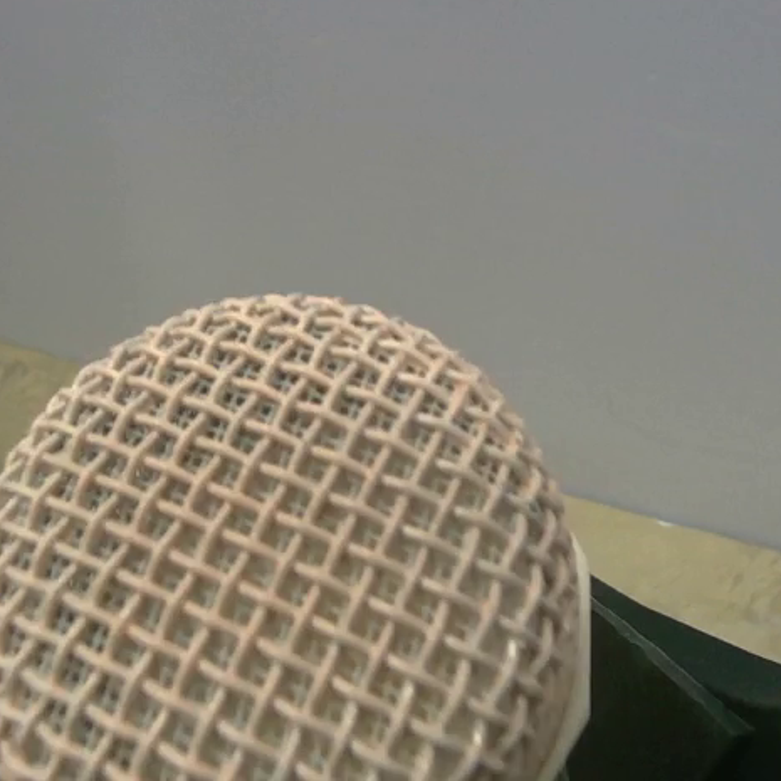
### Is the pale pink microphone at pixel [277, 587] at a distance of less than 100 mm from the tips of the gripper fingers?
yes

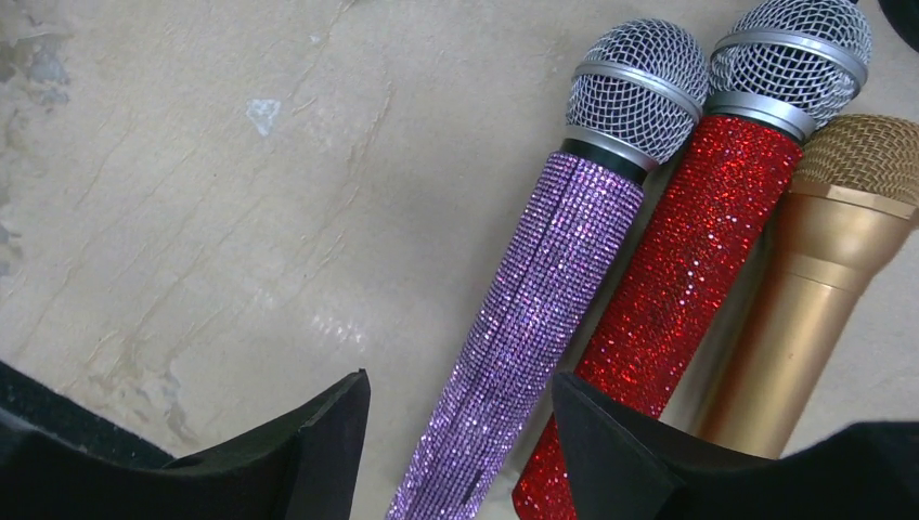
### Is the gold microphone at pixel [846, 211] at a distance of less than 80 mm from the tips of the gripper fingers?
no

